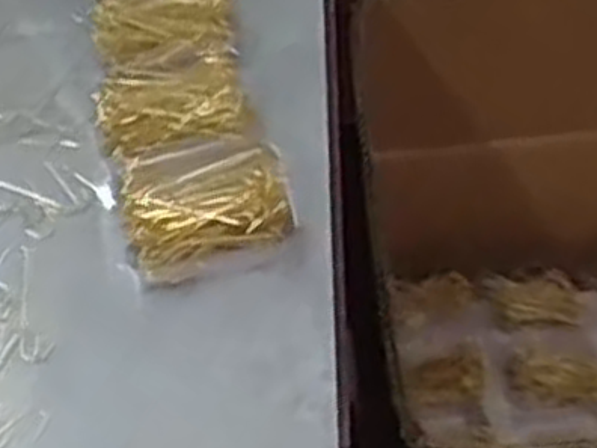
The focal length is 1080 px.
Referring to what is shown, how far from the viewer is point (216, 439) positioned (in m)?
0.422

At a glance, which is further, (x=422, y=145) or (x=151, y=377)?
(x=422, y=145)

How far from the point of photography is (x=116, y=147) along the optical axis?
1.680ft

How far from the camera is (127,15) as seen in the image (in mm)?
563

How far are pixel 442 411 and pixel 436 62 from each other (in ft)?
0.897

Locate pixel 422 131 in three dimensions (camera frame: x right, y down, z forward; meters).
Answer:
(0.098, -0.073, 0.860)

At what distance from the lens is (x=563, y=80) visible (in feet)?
2.543

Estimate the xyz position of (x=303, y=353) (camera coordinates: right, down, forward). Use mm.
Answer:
(2, 54, 449)

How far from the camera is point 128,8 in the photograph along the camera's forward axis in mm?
565

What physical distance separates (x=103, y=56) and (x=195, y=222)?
0.126 metres

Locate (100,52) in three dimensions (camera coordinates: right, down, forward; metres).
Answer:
(-0.102, -0.088, 0.552)

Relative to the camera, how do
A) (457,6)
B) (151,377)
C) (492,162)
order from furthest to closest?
(492,162) → (457,6) → (151,377)

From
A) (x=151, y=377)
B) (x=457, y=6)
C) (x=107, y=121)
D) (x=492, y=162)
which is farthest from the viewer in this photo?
(x=492, y=162)

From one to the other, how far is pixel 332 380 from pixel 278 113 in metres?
0.135

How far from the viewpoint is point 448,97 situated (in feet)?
2.692

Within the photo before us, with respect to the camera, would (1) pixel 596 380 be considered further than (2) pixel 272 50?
Yes

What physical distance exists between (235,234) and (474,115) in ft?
1.326

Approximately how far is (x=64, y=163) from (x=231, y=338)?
0.130 meters

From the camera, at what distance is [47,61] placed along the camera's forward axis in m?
0.566

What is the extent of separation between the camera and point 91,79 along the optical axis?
21.36 inches

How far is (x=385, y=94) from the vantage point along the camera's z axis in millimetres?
830

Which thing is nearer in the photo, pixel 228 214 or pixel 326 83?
pixel 228 214

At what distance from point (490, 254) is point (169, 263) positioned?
520mm
